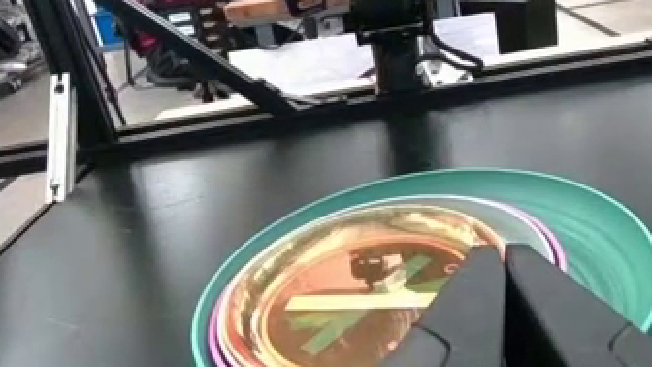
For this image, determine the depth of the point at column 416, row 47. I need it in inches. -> Roughly 29 in.
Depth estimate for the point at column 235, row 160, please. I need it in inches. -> Roughly 28 in.
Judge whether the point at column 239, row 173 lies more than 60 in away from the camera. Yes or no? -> No.
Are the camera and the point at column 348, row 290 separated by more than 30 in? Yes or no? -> No.
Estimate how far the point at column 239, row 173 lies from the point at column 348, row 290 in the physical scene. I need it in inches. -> Roughly 13 in.
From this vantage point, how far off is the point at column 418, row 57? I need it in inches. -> Roughly 29 in.
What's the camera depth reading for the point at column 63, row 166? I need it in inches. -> Roughly 28 in.
